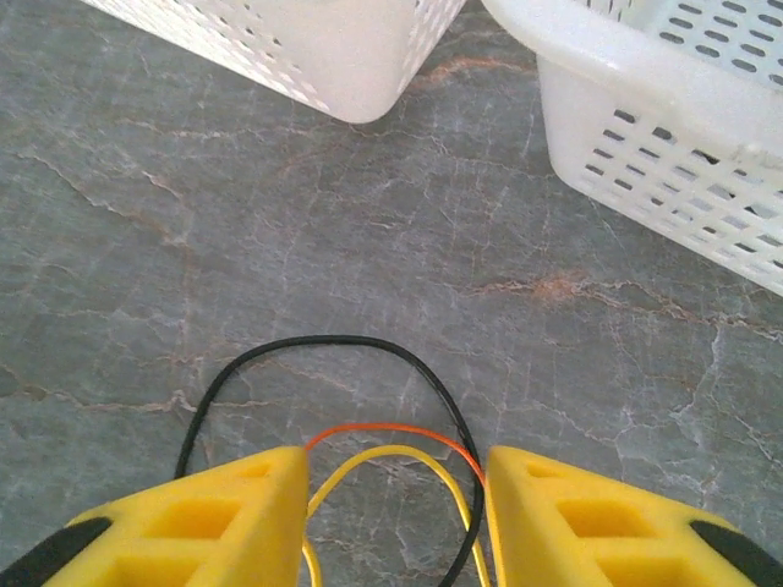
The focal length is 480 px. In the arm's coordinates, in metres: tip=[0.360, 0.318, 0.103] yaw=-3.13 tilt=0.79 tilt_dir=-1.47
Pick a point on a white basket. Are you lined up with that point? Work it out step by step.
White basket: pixel (662, 91)
Where the gripper would land, going straight down: (418, 462)
Error right in the picture: about 0.051 m
Error up in the picture: about 0.066 m
Picture right, in the arm's axes = (cos(yaw), sin(yaw)) = (cos(-3.13), sin(-3.13)) = (-1.000, -0.012)
Picture up, in the arm's axes = (-sin(yaw), cos(yaw)) = (0.012, -1.000)
Move = error right * picture right + error up * picture up = 0.051 * (-1.000, -0.012) + 0.066 * (0.012, -1.000) = (-0.050, -0.067) m
Goal = tip + move = (0.360, 0.318) + (-0.050, -0.067) = (0.310, 0.251) m
Length of the move = sqrt((-0.050)^2 + (-0.067)^2) = 0.084 m
Lined up (within 0.02 m)? 0.084 >= 0.02, so no
